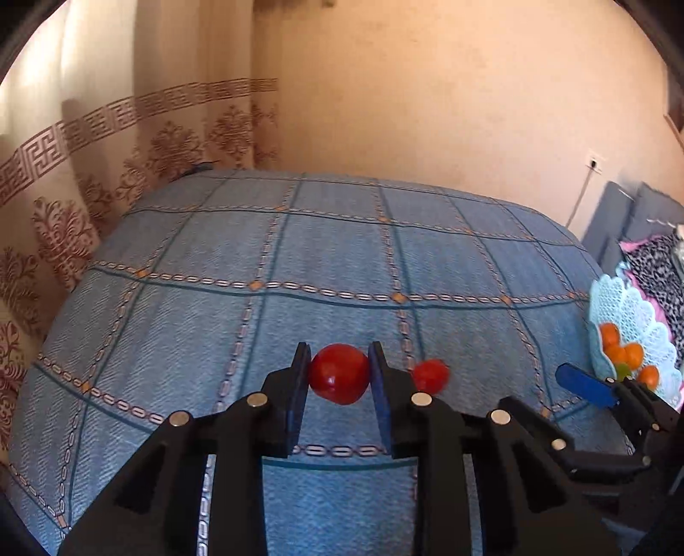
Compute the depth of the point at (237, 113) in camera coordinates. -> about 51.1 cm
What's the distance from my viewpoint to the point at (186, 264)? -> about 23.0 cm
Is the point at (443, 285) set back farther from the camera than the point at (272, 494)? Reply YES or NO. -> YES
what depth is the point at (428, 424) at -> about 6.6 cm
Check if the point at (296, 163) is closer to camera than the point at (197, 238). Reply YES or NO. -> NO
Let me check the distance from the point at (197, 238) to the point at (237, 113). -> about 45.3 cm
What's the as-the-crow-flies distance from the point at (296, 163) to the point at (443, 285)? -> about 92.1 cm
